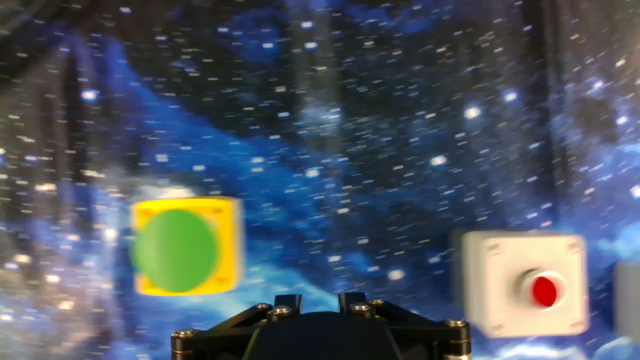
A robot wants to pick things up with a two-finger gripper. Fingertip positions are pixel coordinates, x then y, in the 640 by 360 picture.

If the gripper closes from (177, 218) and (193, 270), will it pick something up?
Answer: No

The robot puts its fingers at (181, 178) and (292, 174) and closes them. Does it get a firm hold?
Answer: No

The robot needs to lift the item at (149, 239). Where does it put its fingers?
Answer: [[183, 189], [192, 296]]

